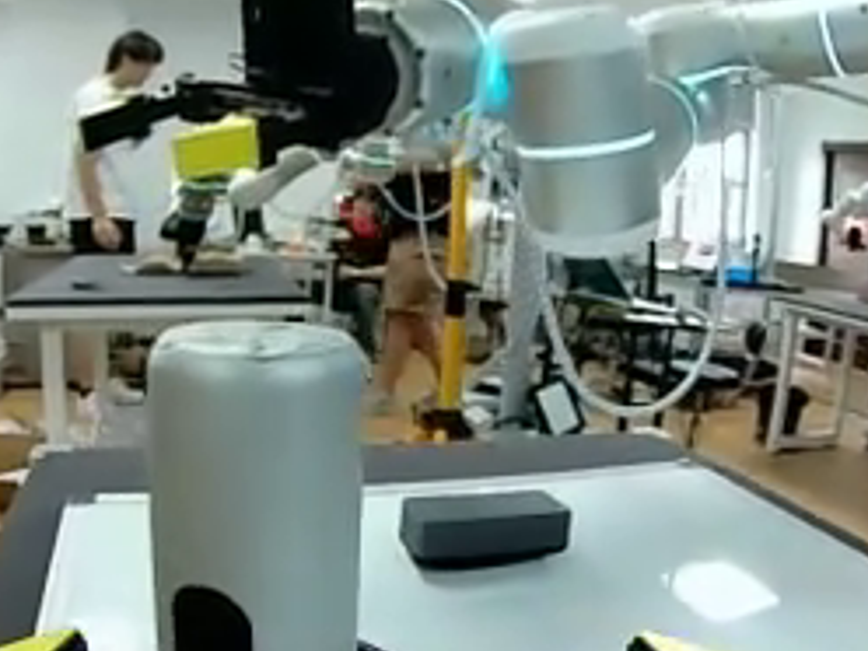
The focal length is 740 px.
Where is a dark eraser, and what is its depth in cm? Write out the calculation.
Location: (449, 530)
Opposite edges: (400, 536), (568, 523)
Apparent size = √((568 - 400)² + (536 - 523)²) = 169 px
Physical size ≈ 11.4 cm
Depth = focal length · physical size / apparent size = 740 · 11.4 / 169 = 49.9 cm
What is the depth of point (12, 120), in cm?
449.9
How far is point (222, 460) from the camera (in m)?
0.149
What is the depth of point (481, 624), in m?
0.405
